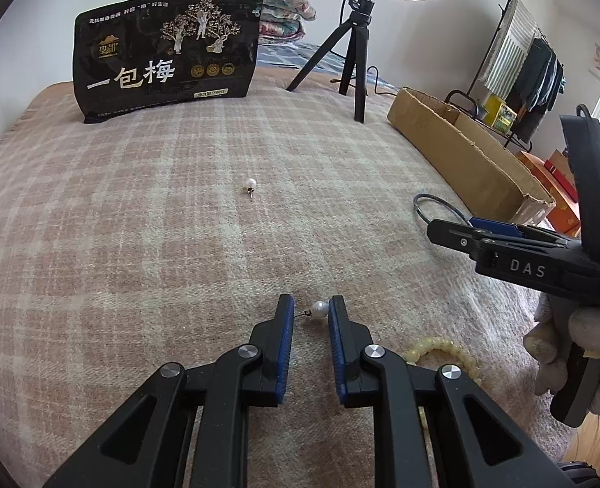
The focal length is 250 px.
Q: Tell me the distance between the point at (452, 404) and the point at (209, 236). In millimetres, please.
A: Estimated: 141 millimeters.
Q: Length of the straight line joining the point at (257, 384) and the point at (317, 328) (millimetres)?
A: Close to 62 millimeters.
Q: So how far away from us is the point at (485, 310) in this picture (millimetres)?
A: 154 millimeters or so.
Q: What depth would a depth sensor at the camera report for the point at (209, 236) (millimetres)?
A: Its depth is about 143 millimeters.
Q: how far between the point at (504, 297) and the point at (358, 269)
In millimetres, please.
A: That's roughly 147 millimeters.
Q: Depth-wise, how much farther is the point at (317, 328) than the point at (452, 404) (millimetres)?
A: Just about 75 millimeters.
